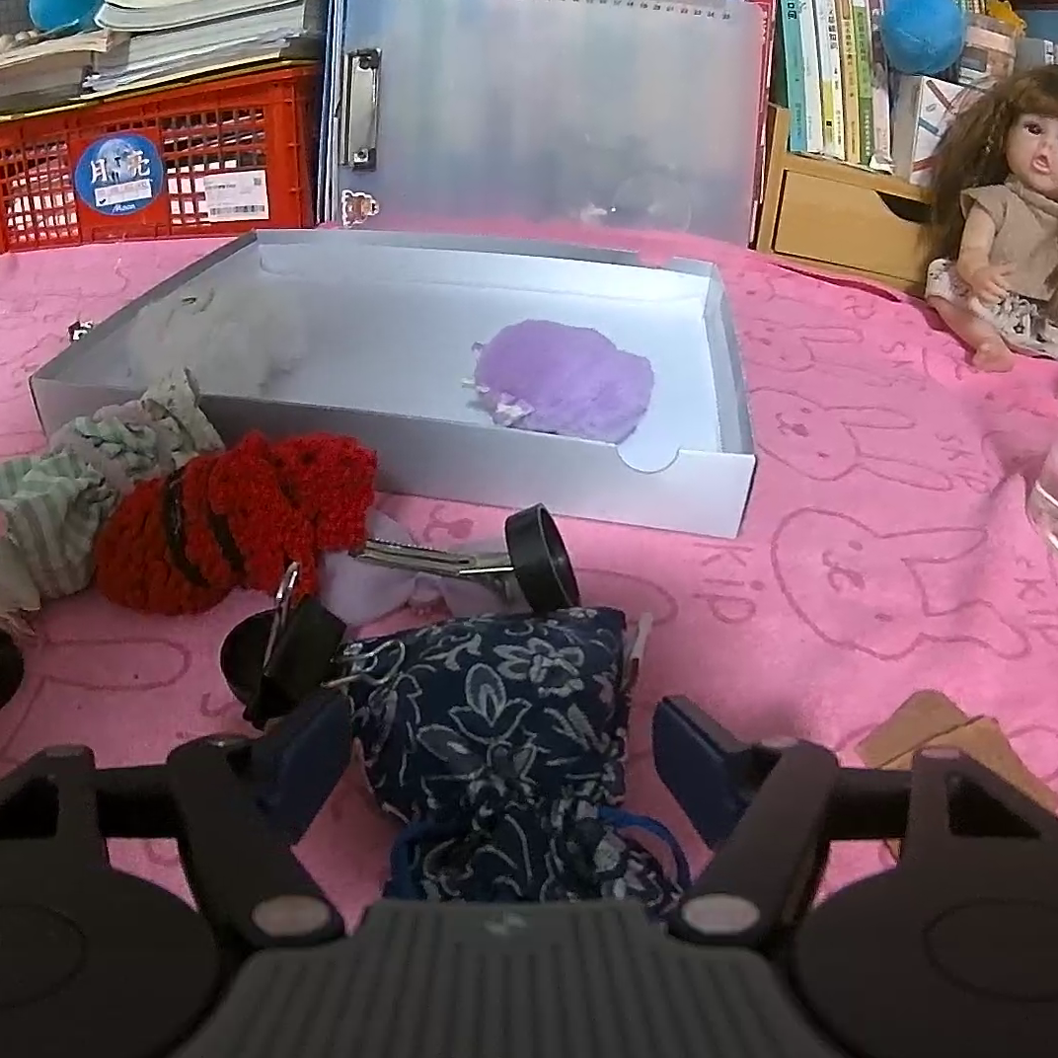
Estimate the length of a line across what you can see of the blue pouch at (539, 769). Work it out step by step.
Physical size ≈ 5.8 cm
Edge pixels: (380, 807), (625, 750)
Size in pixels = sqrt((625 - 380)^2 + (807 - 750)^2) = 252 px
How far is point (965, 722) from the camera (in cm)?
18.9
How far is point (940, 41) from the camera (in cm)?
40.8
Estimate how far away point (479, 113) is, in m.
0.50
